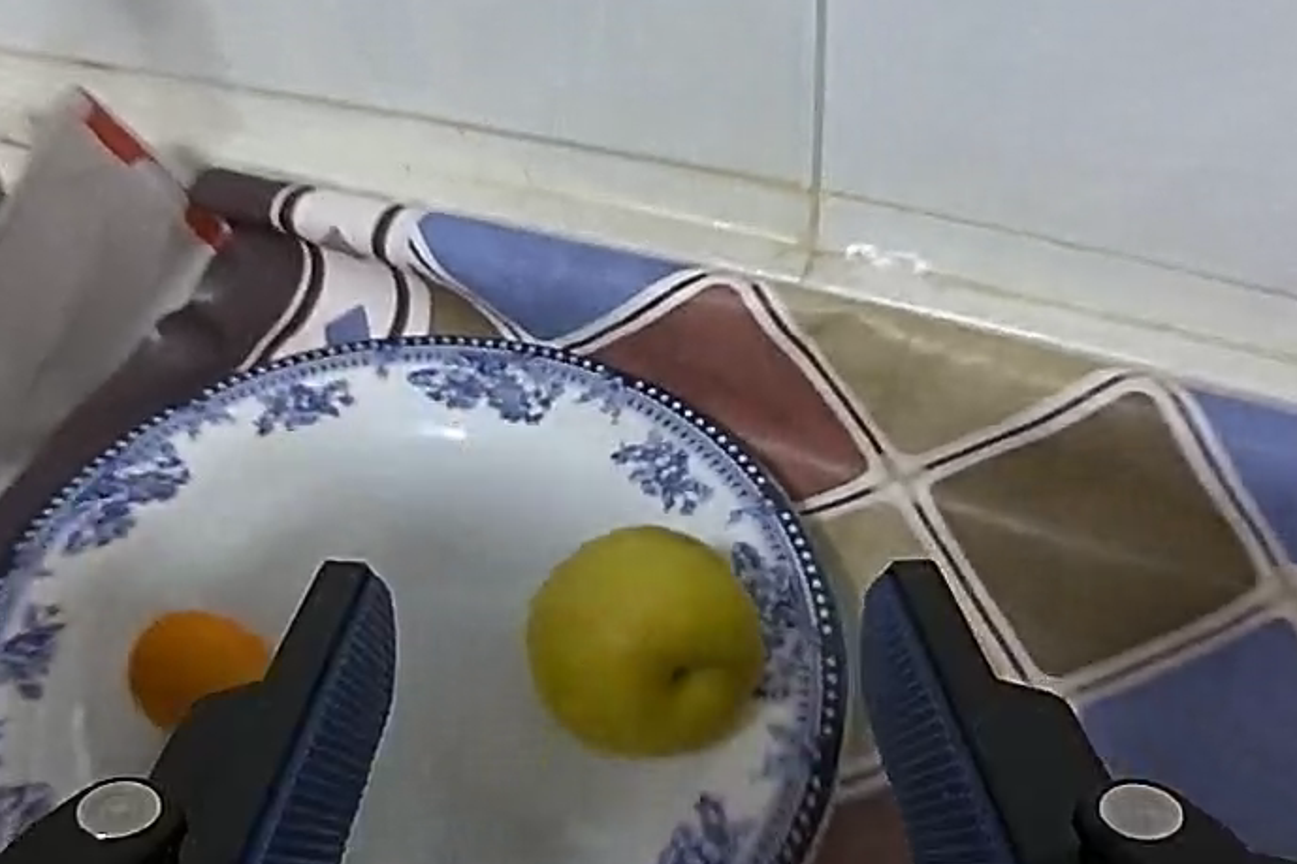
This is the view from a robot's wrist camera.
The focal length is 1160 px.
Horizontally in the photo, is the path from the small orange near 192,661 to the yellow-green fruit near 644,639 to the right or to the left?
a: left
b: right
b
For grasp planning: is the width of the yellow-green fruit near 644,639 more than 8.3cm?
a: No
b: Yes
a
